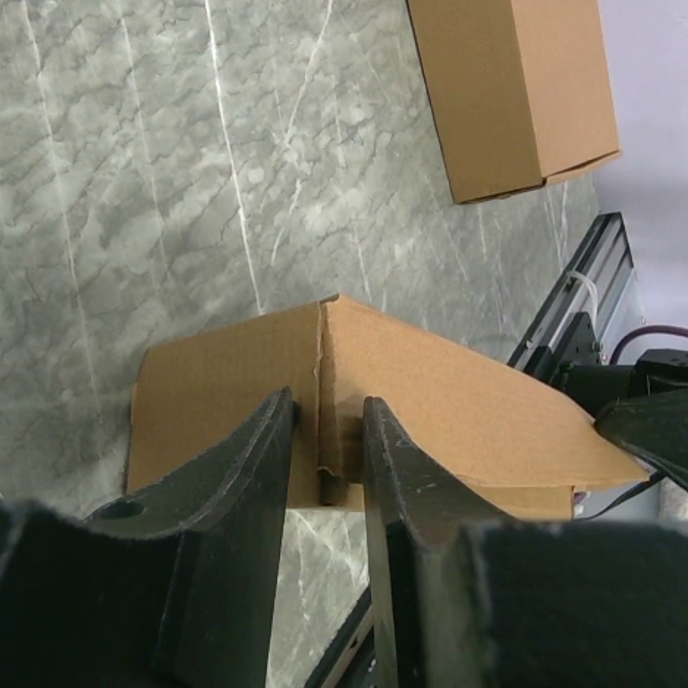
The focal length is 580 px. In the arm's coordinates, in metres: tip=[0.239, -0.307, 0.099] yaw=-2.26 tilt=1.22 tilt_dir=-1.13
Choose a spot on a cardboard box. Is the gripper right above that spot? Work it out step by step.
Cardboard box: at (512, 53)
Spot straight below the gripper: (325, 407)
Gap right in the image ≈ 0.178 m
Gap up in the image ≈ 0.205 m
Image right, in the arm's axes = (cos(yaw), sin(yaw)) = (cos(-2.26), sin(-2.26)) = (-0.636, -0.772)
Image up, in the arm's axes = (-sin(yaw), cos(yaw)) = (0.772, -0.636)
Move = gap right × image right + gap up × image up = 0.178 × (-0.636, -0.772) + 0.205 × (0.772, -0.636) = (0.045, -0.268) m
New position = tip + move = (0.239, -0.307) + (0.045, -0.268) = (0.284, -0.575) m
Length of the move = √(0.045² + (-0.268)²) = 0.272 m
Lined up (within 0.02 m)? 0.272 ≥ 0.02, so no
